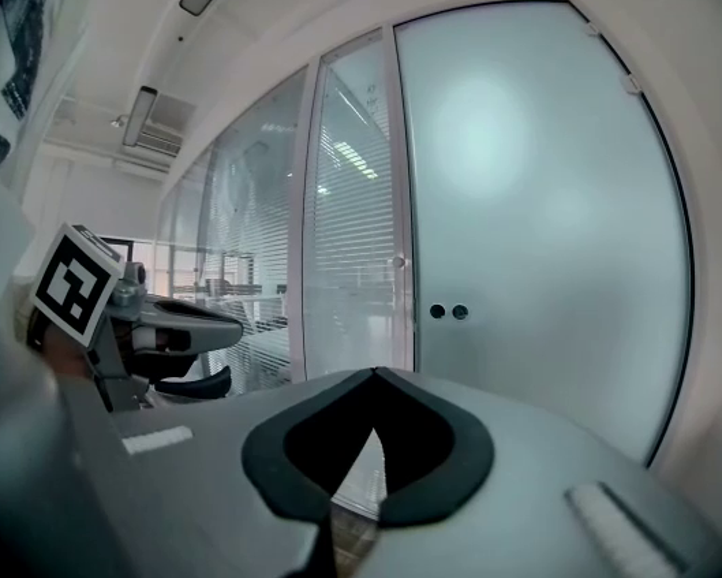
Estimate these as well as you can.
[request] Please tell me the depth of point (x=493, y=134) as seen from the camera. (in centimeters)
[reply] Around 40.3 centimeters
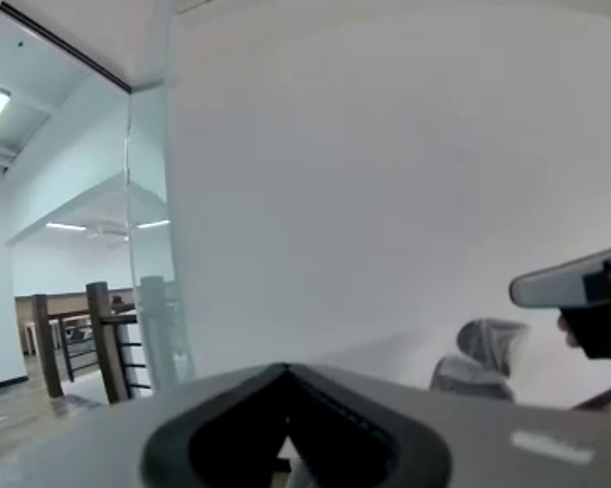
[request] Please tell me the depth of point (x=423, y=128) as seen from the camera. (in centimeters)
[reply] Around 104.3 centimeters
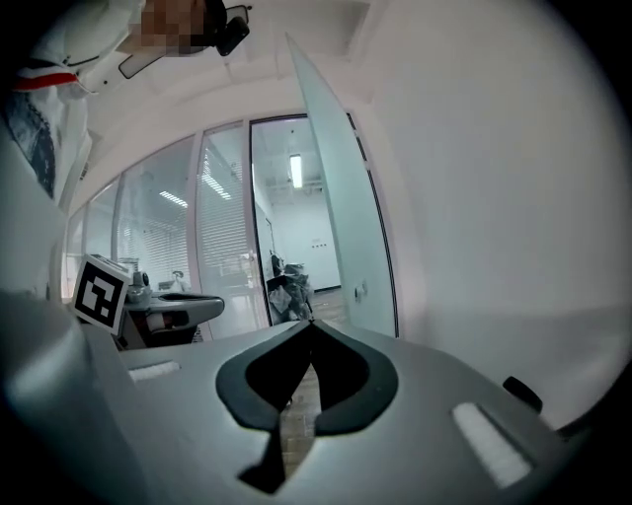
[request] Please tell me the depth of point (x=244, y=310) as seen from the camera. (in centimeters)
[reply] Around 81.4 centimeters
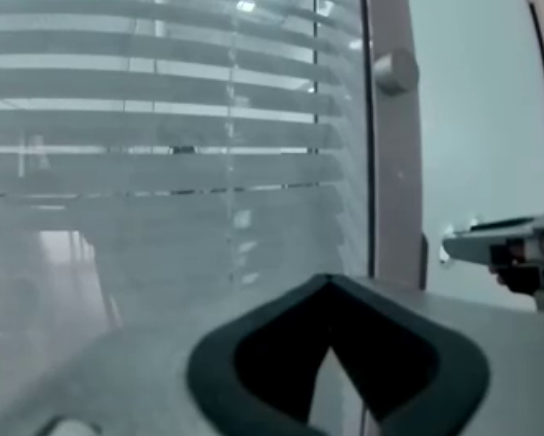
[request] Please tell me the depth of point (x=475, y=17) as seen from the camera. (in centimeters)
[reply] Around 22.6 centimeters
